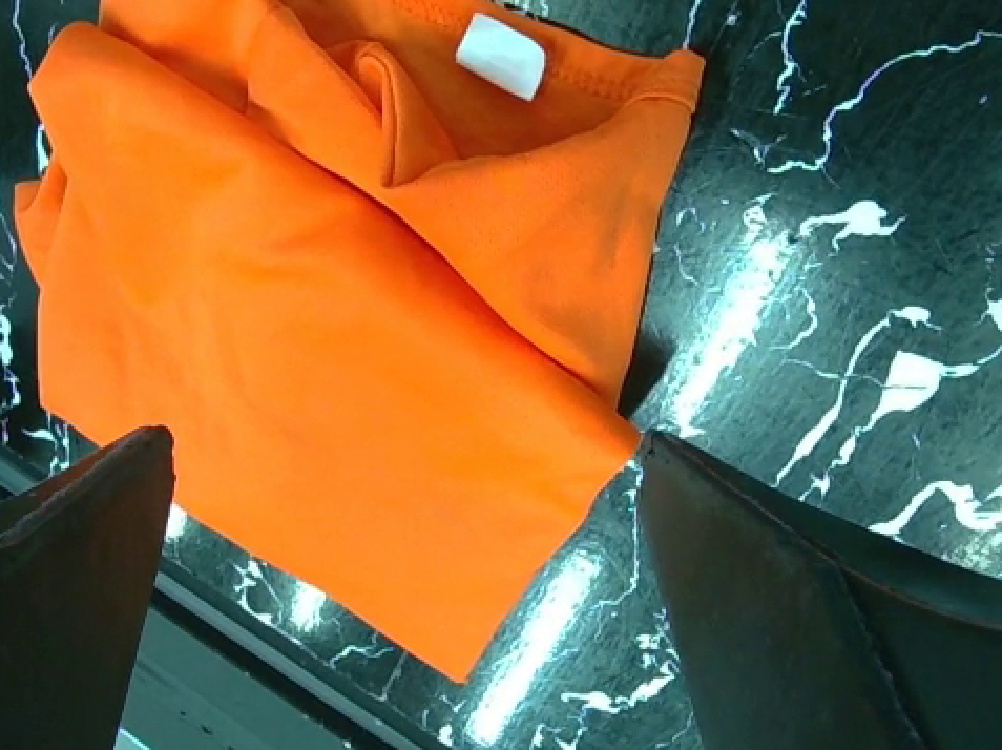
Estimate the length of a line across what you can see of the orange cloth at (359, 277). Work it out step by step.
Actual span ≈ 19.7 cm
Endpoints: (54, 151), (619, 385)
Span in pixels = sqrt((619 - 54)^2 + (385 - 151)^2) = 612 px
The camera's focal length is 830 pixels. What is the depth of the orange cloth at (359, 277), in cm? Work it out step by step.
Distance from the camera = focal length * actual span / span in pixels = 830 * 19.7 / 612 = 26.7 cm
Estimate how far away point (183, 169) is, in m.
0.260
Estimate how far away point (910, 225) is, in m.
0.210
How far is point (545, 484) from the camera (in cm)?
24.8
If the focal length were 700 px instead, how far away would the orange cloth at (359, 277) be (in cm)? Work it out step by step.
Distance from the camera = focal length * actual span / span in pixels = 700 * 19.7 / 612 = 22.5 cm
